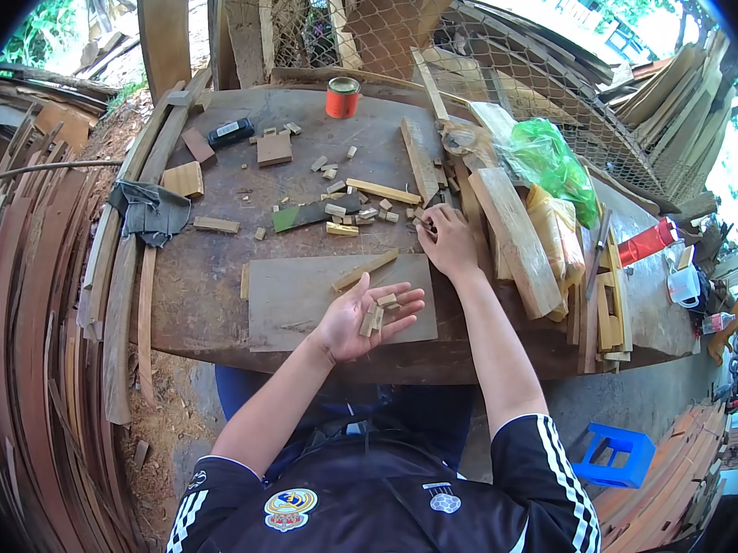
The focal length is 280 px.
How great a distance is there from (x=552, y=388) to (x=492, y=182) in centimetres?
128.5

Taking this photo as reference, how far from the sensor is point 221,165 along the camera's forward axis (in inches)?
20.37

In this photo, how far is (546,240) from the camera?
1.695 feet

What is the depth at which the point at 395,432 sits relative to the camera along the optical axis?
45.9 centimetres

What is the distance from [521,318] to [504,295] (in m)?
0.064

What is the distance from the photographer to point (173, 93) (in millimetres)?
482

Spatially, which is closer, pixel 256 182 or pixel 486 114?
pixel 256 182

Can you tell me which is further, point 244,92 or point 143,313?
point 244,92

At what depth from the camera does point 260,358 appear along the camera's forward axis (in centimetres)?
45.5

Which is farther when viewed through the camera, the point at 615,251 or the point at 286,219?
the point at 615,251

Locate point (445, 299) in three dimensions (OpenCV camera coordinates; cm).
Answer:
(13.5, 4.0, 48.7)

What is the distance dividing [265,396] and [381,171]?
18.85 inches

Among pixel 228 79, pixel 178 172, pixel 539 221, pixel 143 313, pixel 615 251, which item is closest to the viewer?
pixel 143 313

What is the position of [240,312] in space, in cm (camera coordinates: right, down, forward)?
(-21.8, 6.1, 44.4)

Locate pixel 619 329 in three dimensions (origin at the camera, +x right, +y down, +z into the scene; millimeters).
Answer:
(641, 128, 501)

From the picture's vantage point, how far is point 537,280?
0.445 m

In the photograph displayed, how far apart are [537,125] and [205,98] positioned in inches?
34.59

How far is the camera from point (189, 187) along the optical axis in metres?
0.468

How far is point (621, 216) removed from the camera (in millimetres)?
747

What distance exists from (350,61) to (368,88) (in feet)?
2.784

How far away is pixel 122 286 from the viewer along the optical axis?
37.8 centimetres

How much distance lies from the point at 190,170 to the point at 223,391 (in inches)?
20.06

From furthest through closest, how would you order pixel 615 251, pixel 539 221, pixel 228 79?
1. pixel 228 79
2. pixel 615 251
3. pixel 539 221
